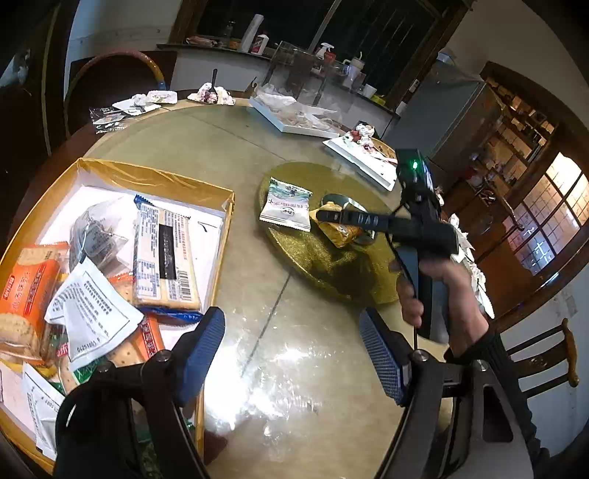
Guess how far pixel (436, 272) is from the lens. 19.9cm
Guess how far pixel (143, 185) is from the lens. 20.6cm
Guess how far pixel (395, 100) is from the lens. 135.5cm
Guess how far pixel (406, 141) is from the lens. 140.8cm
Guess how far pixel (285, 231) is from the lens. 29.1cm
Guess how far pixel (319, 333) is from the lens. 24.6cm
